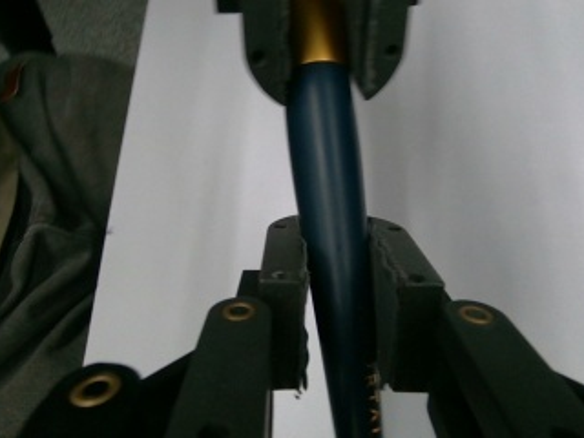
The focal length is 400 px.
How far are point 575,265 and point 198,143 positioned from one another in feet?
0.657

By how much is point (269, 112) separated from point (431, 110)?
0.297 feet

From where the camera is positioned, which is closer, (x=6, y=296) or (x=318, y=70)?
(x=318, y=70)

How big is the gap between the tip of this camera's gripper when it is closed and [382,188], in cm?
10.2

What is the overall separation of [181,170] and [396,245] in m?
0.152

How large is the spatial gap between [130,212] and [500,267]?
0.606ft

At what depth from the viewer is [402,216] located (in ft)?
0.654

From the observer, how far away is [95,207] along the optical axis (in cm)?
29.4

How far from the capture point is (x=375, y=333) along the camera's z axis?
0.274 feet

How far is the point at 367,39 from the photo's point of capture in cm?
7.2

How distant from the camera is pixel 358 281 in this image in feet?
0.273

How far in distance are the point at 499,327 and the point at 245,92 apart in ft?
0.634

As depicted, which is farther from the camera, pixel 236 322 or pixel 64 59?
pixel 64 59

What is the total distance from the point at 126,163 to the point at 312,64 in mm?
151

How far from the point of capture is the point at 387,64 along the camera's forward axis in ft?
0.255

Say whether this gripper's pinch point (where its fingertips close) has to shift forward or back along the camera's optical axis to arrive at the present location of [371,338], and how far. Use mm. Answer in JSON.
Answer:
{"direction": "back", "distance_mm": 29}

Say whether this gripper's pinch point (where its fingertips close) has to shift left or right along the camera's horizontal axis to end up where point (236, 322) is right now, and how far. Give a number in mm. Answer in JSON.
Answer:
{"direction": "left", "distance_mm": 18}

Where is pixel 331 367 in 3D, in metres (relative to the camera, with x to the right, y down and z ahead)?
(0.008, 0.032, 0.085)

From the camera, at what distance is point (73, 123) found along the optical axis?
30.5 cm

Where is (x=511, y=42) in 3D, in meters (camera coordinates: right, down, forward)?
(0.132, -0.106, 0.236)

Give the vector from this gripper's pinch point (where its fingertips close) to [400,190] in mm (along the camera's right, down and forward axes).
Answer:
(47, -21, 92)

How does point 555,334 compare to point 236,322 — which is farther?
point 555,334

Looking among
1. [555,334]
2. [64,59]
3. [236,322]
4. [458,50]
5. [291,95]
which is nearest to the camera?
[236,322]

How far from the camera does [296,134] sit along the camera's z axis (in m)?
0.076

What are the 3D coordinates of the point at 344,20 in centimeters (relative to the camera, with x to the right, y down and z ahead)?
(1.2, -4.6, 9.2)

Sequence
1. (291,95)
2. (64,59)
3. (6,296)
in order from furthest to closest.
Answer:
(64,59), (6,296), (291,95)

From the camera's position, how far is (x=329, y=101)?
0.077 m
